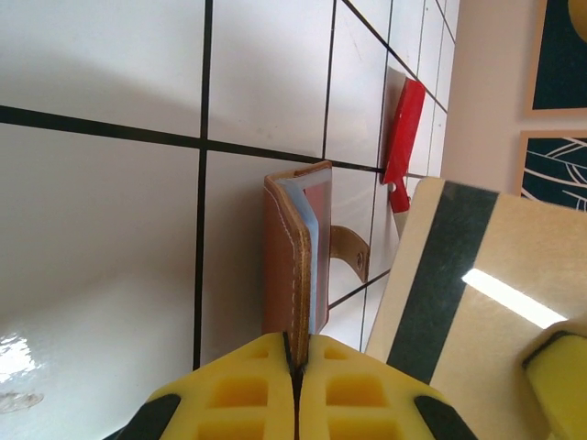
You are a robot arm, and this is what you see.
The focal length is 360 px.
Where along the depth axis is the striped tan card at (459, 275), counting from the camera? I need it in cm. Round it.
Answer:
9
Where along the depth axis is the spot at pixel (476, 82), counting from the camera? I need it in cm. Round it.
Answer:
56
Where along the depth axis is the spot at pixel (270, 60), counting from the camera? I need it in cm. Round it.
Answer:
17
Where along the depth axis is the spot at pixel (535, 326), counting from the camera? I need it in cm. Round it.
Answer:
9
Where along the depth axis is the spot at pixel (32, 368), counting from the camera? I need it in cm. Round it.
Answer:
10
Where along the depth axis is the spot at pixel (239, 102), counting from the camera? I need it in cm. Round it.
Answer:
15
